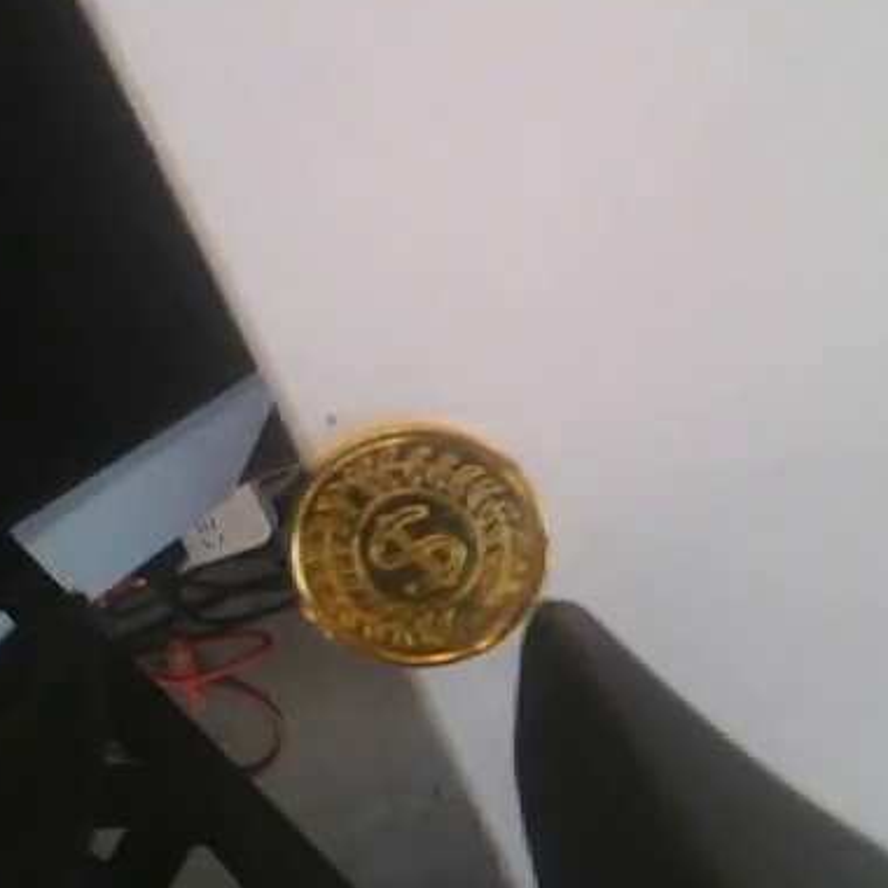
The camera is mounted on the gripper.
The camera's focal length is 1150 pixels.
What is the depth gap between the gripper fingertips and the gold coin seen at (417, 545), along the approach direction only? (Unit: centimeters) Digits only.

3.2

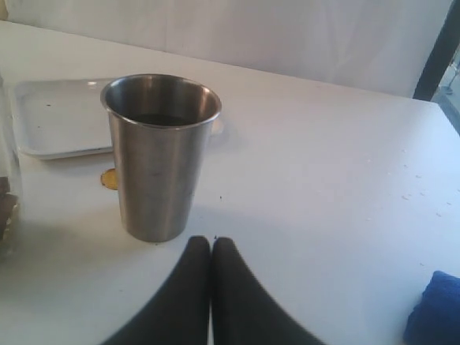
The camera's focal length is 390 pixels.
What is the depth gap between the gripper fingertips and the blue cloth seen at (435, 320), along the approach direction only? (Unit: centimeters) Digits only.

11.9

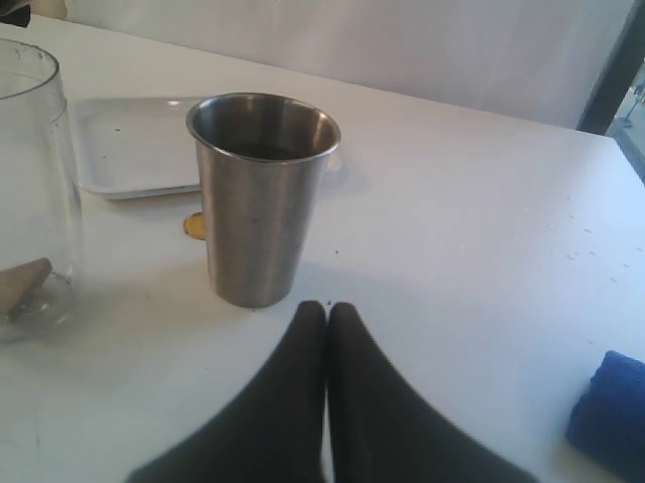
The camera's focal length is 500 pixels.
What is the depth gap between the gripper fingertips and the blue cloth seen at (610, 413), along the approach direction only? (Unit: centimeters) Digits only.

11.9

